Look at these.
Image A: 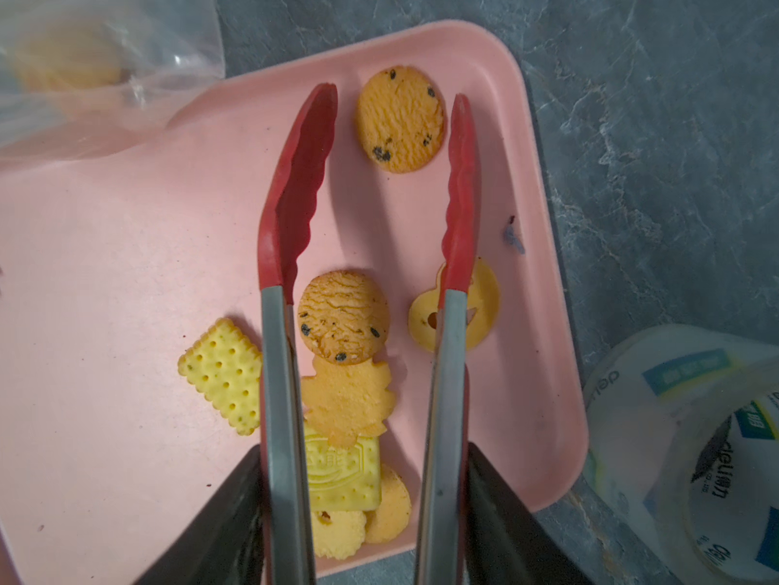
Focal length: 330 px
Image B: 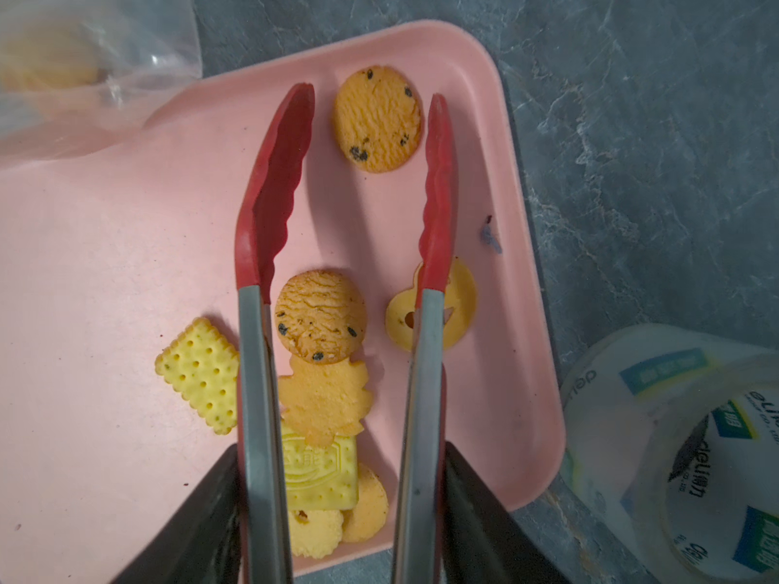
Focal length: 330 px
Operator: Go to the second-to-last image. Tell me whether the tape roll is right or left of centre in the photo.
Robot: right
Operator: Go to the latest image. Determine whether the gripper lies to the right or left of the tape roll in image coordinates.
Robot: left
